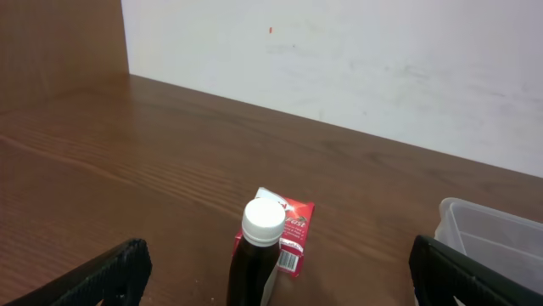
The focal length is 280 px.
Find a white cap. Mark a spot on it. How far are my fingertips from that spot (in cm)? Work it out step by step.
Where the fingertips would meet: at (271, 251), depth ~ 9.5 cm
White cap: at (264, 219), depth ~ 18.8 cm
Ahead = object depth - fingertip depth = 18.8 - 9.5 = 9.3 cm
Right of the fingertips ~ -0.6 cm
Down from the fingertips ~ 1.1 cm
Total distance = sqrt(ahead**2 + right**2 + down**2) = sqrt(9.3**2 + (-0.6)**2 + 1.1**2) = 9.4 cm
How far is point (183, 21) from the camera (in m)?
0.614
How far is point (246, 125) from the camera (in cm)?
55.9
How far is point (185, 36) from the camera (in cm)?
63.0
